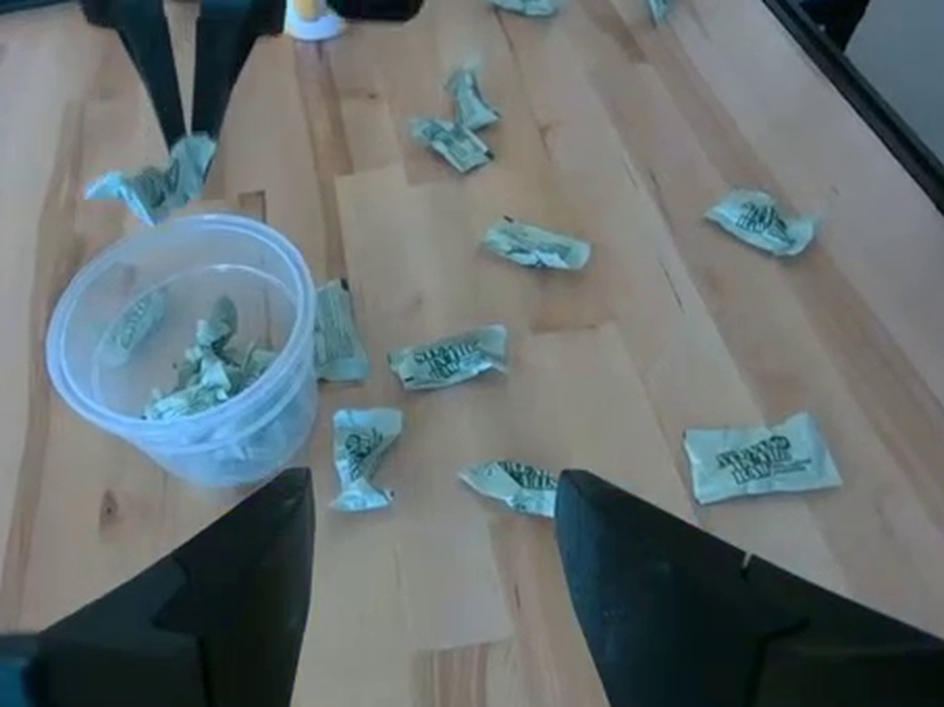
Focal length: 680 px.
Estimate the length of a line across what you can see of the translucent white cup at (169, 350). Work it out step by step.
Physical size: about 10.3 cm
Endpoints: (46, 353), (312, 348)
Size in pixels = sqrt((312 - 46)^2 + (353 - 348)^2) = 266 px
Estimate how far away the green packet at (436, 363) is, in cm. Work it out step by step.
Physical size: about 5.3 cm
Endpoints: (398, 373), (503, 346)
Size in pixels = sqrt((503 - 398)^2 + (373 - 346)^2) = 108 px
Depth = focal length * physical size / size in pixels = 680 * 5.3 / 108 = 33.4 cm
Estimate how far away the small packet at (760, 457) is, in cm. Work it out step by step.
Physical size: about 5.7 cm
Endpoints: (692, 468), (825, 448)
Size in pixels = sqrt((825 - 692)^2 + (468 - 448)^2) = 134 px
Depth = focal length * physical size / size in pixels = 680 * 5.7 / 134 = 28.9 cm
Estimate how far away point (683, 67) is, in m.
0.439
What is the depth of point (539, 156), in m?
0.407
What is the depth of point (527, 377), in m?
0.327
